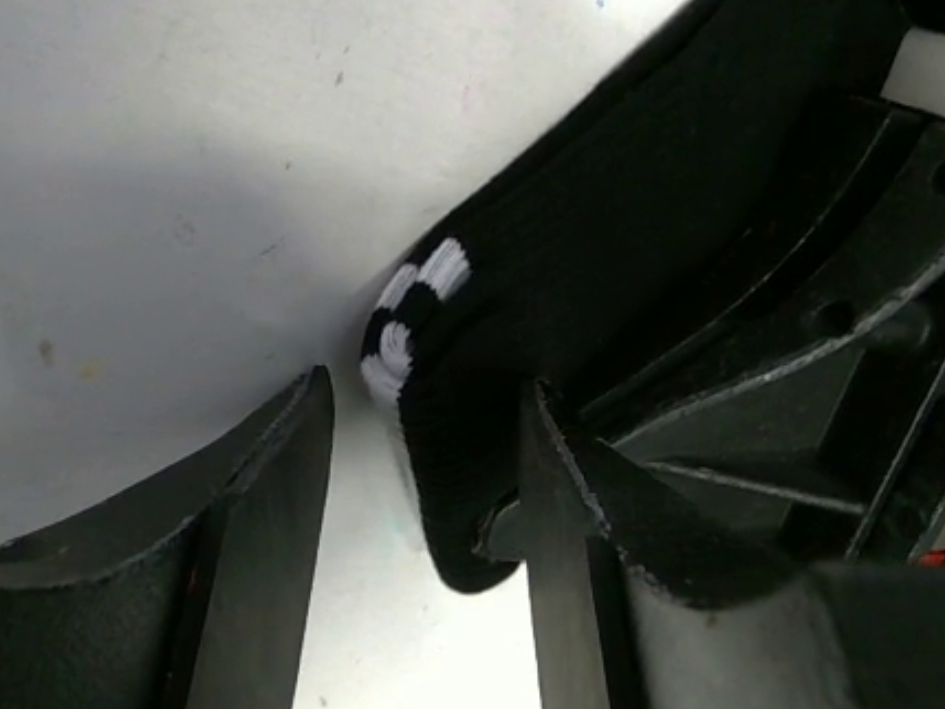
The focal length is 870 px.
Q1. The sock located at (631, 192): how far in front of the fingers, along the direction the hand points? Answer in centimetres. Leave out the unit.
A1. 4.5

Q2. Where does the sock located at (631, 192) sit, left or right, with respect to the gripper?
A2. right

